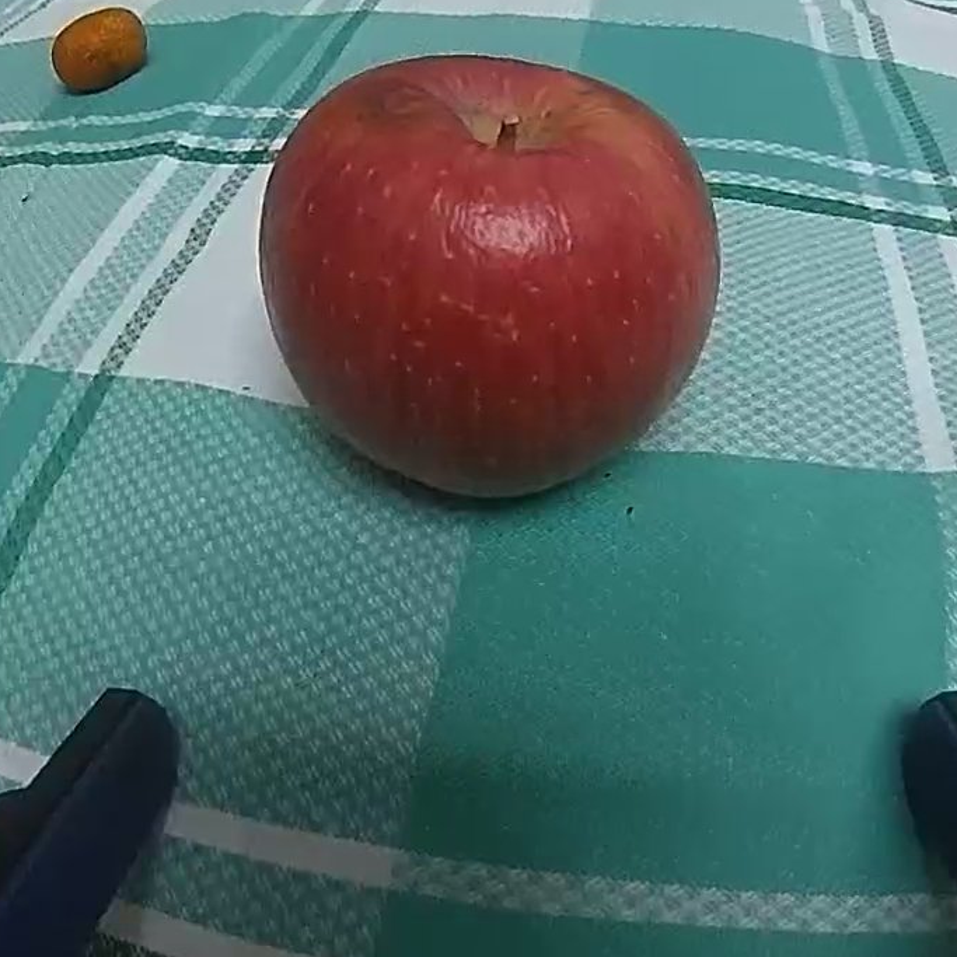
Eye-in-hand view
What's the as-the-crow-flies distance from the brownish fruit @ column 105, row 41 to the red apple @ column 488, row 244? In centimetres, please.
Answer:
20.7
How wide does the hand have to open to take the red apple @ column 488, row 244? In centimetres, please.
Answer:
6.2
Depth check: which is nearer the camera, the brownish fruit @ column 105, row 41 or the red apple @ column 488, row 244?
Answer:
red apple
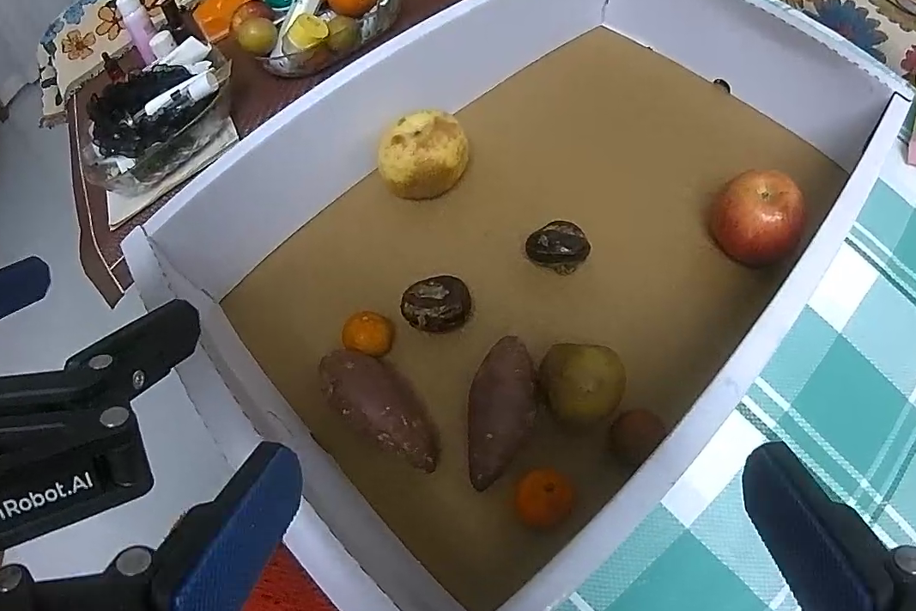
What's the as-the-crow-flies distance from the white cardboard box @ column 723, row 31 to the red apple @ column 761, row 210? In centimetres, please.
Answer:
19.4
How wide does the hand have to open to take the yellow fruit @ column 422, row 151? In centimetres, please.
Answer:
6.5
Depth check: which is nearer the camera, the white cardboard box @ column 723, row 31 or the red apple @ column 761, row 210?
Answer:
red apple
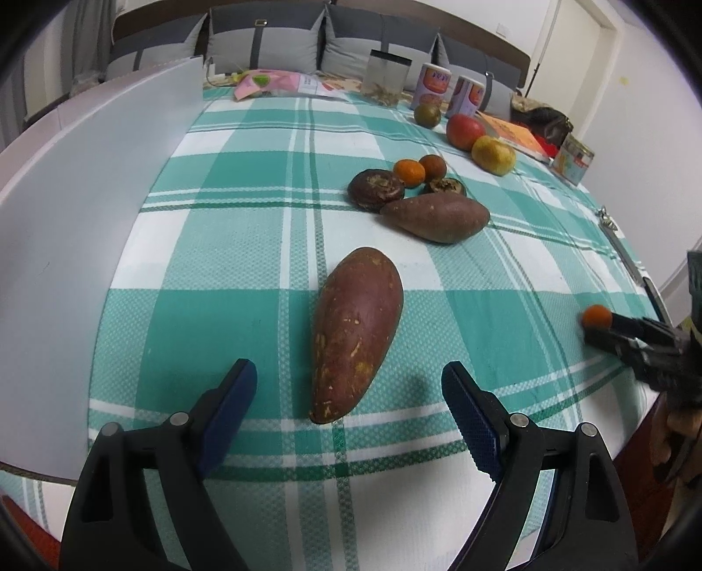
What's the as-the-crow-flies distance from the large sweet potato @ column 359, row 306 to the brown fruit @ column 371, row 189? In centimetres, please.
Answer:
11.8
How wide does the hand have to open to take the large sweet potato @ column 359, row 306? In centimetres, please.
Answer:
3.3
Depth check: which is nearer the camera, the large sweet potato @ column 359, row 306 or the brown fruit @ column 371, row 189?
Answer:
large sweet potato
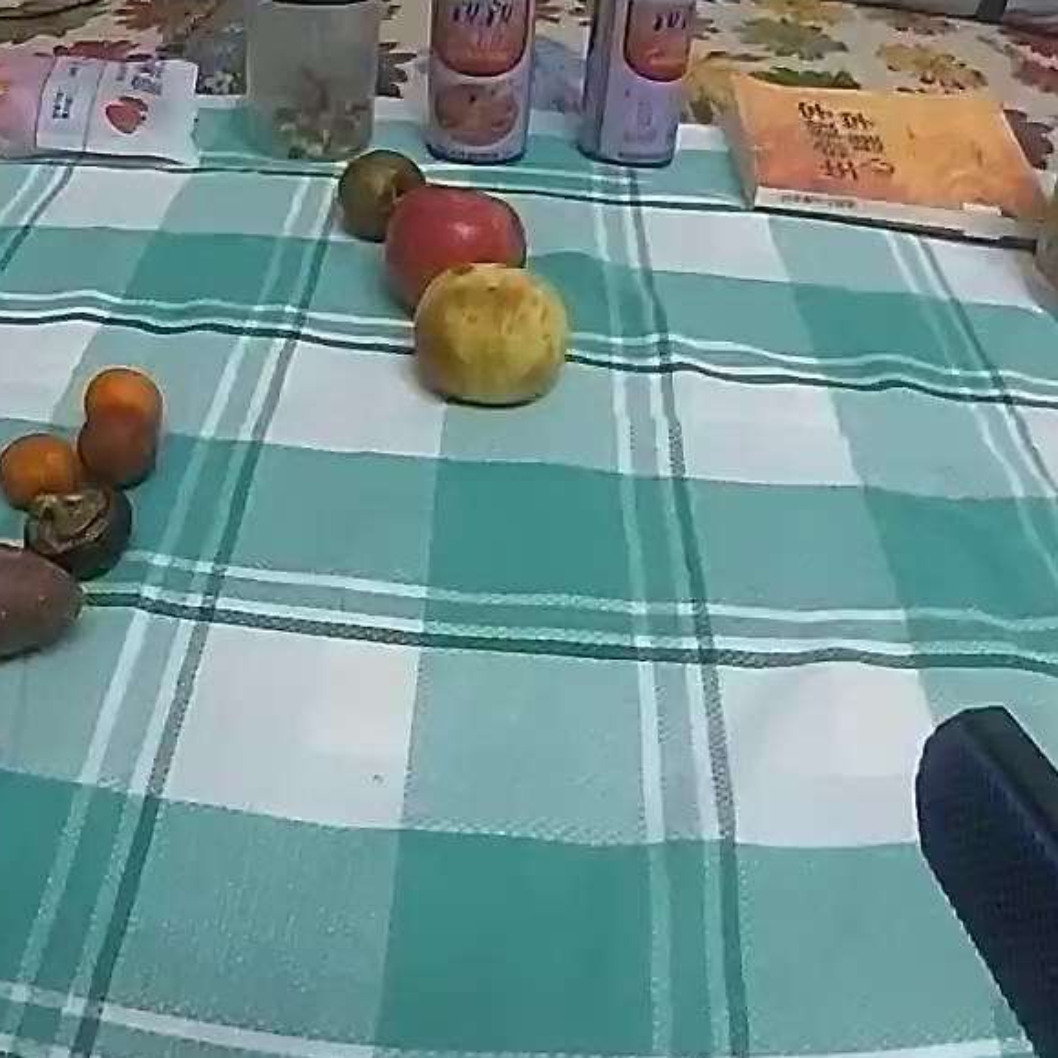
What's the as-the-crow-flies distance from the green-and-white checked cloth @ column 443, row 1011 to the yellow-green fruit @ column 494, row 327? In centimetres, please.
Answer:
27.4
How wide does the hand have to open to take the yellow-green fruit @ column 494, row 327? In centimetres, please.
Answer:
6.4
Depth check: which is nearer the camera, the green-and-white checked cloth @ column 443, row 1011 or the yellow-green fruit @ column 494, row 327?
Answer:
green-and-white checked cloth
